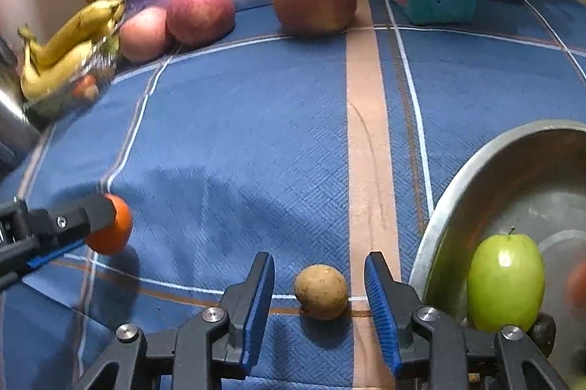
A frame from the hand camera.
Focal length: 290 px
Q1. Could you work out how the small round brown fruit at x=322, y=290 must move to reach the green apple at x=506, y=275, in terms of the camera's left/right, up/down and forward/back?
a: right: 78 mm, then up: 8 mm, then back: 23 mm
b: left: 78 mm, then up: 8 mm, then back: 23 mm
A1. a

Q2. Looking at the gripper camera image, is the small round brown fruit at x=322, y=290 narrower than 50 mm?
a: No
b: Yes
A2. b

